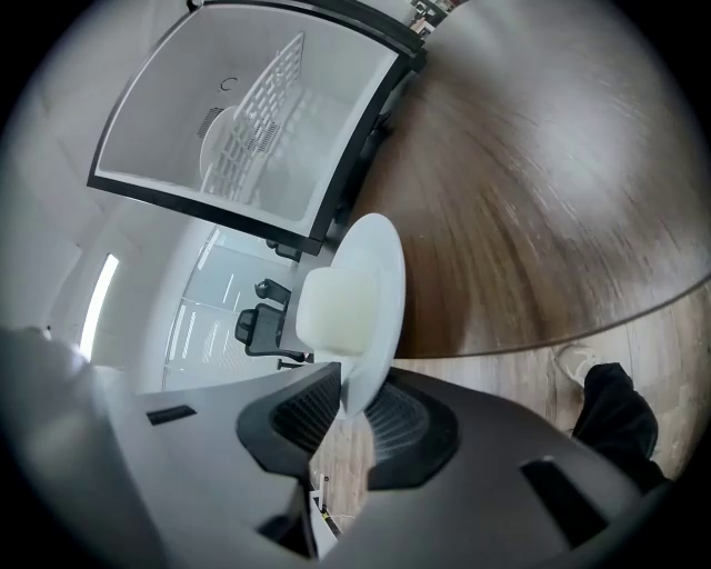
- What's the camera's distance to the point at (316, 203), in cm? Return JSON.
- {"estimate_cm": 21.8}
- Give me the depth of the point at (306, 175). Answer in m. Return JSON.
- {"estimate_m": 0.360}
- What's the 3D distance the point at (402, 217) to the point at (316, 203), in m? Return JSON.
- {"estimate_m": 0.148}
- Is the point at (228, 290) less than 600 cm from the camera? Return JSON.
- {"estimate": true}
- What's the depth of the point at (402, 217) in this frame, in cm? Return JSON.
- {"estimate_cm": 11.8}
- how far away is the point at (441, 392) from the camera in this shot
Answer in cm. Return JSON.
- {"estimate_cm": 6.4}
